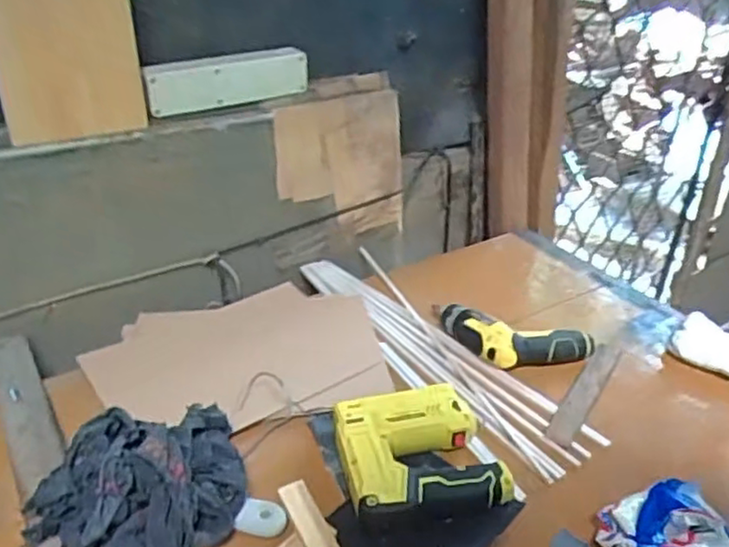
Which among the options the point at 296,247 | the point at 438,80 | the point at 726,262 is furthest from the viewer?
the point at 726,262

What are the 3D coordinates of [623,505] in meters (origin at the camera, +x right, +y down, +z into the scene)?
(0.242, 0.217, 0.625)

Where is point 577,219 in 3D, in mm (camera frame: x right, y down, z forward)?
(531, -135, 1673)

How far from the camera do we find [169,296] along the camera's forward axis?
899mm

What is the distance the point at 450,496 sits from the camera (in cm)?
63.1

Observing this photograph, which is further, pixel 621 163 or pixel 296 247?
pixel 621 163

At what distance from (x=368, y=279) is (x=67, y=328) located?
41.3 centimetres

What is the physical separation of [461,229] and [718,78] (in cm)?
94.1

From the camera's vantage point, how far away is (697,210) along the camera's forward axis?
6.467 feet

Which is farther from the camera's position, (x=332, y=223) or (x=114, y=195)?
(x=332, y=223)

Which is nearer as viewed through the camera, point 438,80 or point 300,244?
point 300,244

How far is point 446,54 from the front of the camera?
3.607 feet

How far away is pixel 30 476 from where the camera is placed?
2.096 feet

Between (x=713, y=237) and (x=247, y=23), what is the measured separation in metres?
1.666

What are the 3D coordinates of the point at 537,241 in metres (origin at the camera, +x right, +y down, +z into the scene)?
(0.292, -0.055, 1.133)

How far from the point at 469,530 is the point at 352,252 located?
51.2cm

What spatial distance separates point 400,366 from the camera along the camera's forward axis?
82.1 cm

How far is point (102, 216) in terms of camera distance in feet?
2.731

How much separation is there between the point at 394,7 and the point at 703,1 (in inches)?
38.68

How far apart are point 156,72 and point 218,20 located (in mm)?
220

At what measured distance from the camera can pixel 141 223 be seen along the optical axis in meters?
0.860

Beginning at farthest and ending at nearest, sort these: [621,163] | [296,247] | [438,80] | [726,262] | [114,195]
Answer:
[726,262]
[621,163]
[438,80]
[296,247]
[114,195]

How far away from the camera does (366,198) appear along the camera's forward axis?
1023 millimetres
